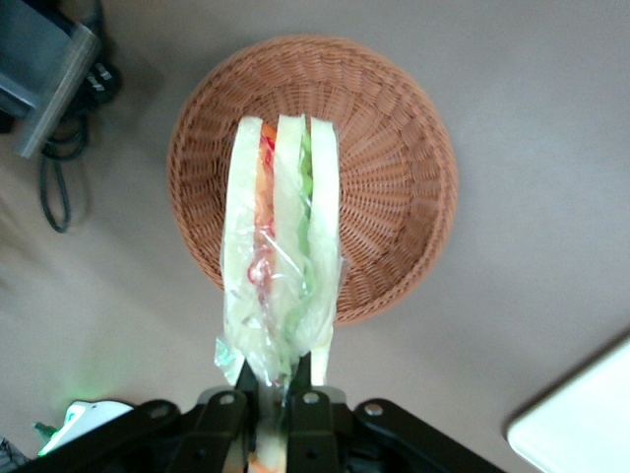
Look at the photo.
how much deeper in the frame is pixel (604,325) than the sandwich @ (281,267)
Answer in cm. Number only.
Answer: 28.4
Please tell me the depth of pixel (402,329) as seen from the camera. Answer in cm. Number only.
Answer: 47.5
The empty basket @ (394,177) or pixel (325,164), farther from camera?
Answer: empty basket @ (394,177)
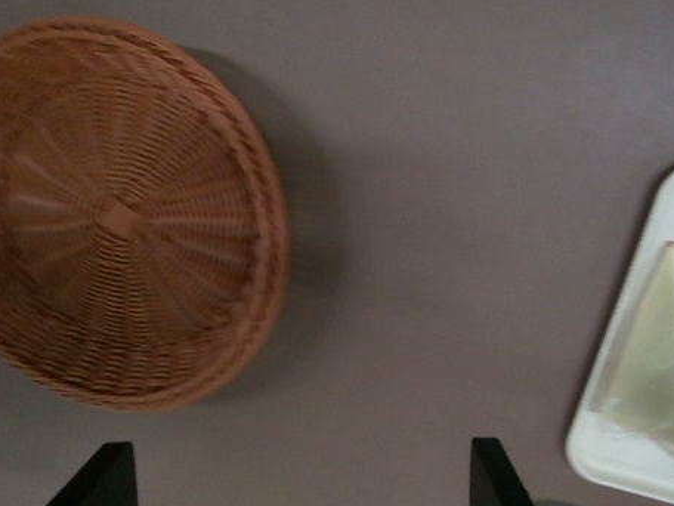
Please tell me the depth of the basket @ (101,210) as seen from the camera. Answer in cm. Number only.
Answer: 47.2
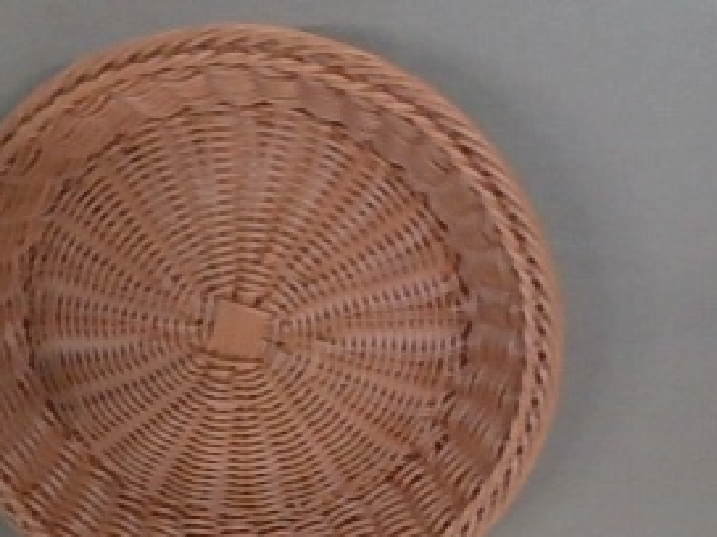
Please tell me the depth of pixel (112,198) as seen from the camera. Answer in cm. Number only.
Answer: 48.6
